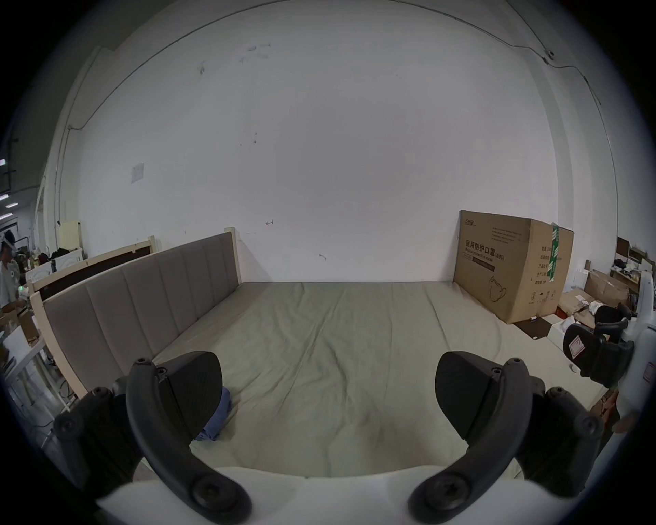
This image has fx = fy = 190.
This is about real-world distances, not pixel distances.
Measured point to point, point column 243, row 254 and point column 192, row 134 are 101.4 cm apart.
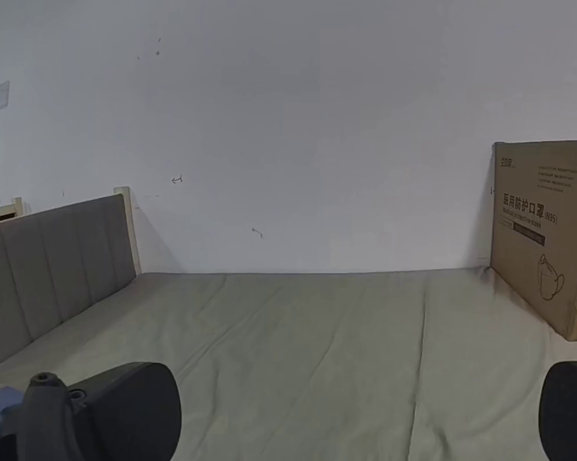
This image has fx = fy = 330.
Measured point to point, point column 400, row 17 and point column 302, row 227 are 87.9 cm apart.
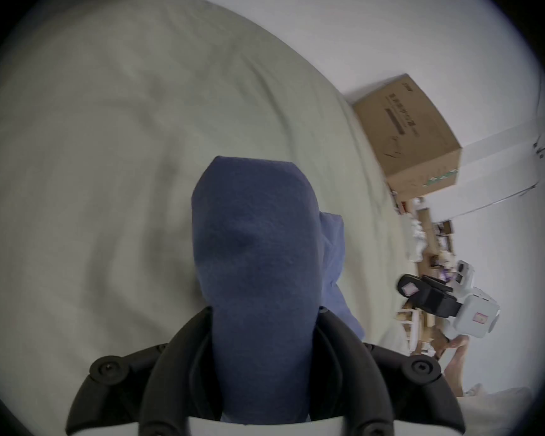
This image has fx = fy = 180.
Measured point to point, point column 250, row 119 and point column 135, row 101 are 14.5 cm apart.
